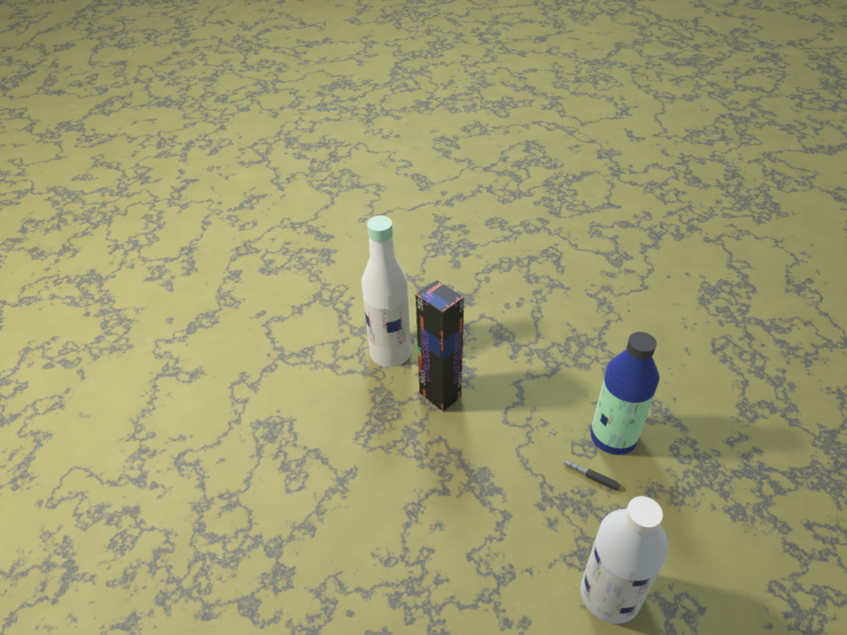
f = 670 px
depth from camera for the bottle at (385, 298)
855 millimetres

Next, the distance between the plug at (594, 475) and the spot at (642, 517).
218 millimetres

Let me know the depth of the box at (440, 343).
801 millimetres

